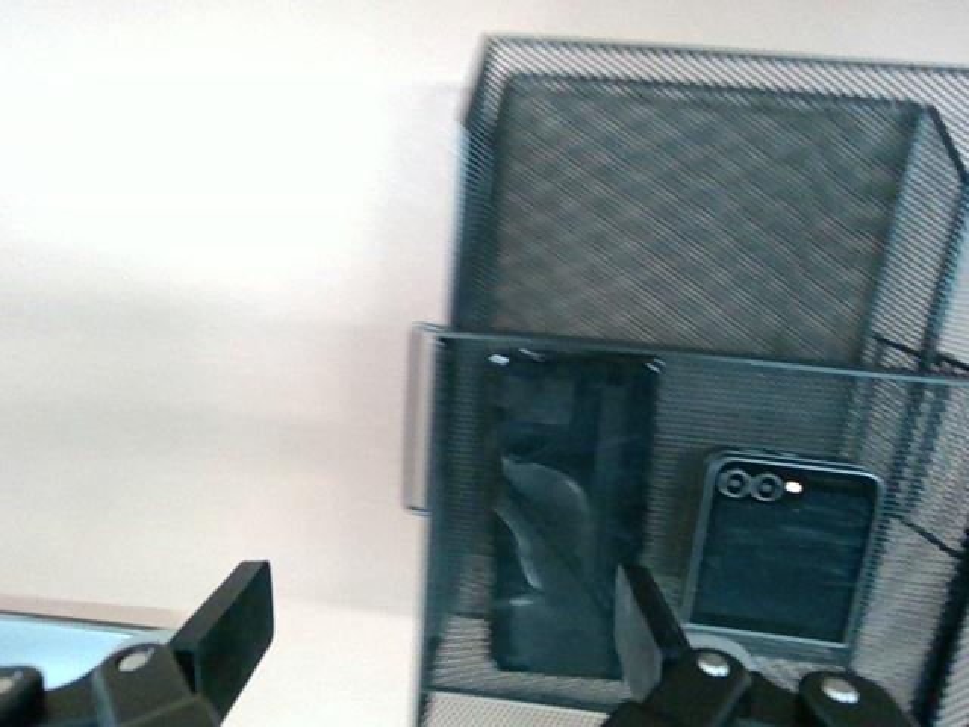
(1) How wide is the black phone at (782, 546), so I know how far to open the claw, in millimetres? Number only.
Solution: 75
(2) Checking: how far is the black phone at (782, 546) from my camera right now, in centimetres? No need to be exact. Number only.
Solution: 25
